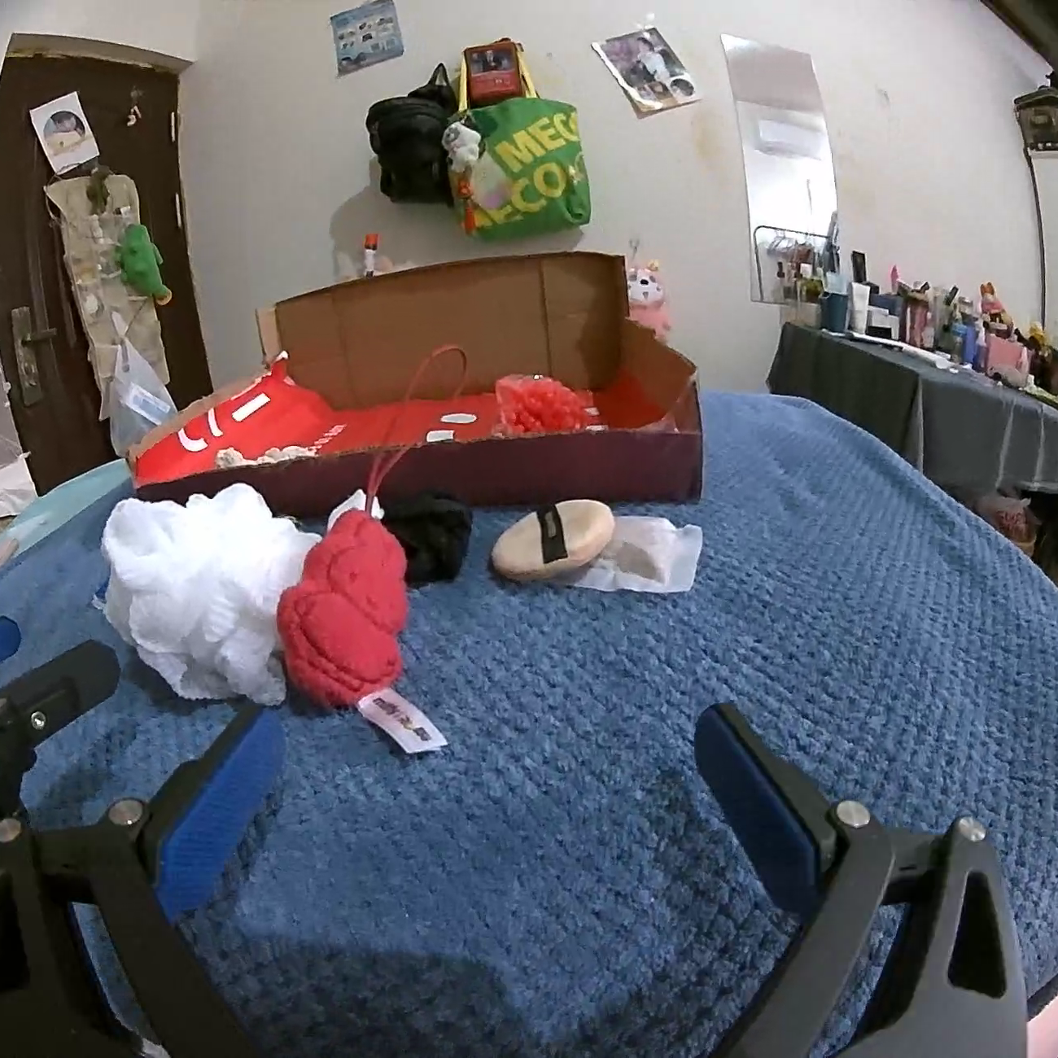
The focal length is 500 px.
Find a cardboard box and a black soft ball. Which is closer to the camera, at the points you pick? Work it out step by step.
Cardboard box: at (568, 477), depth ≈ 24.5 cm
Black soft ball: at (434, 533), depth ≈ 20.3 cm
Compare the depths: 20.3 < 24.5
Answer: black soft ball
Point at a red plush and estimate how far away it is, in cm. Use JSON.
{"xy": [343, 618], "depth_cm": 14.6}
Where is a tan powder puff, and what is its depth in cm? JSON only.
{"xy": [549, 543], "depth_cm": 19.7}
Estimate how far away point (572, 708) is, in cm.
14.4
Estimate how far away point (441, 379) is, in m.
0.476
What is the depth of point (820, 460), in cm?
28.6
